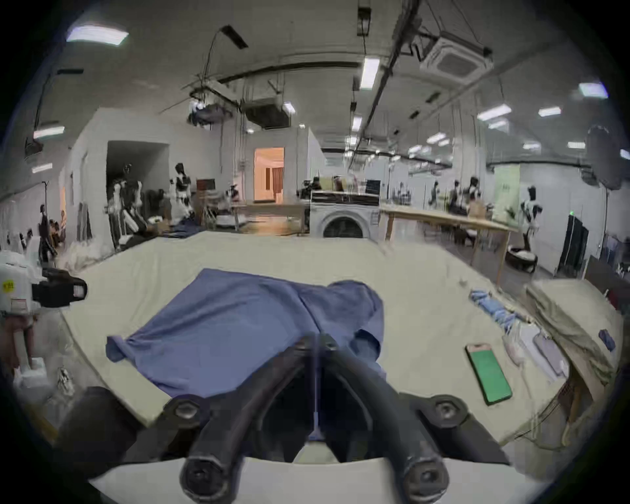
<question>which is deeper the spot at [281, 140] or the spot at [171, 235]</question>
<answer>spot at [281, 140]</answer>
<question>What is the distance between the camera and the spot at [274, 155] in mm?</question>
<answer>5976</answer>
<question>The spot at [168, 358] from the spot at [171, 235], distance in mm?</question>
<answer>1090</answer>
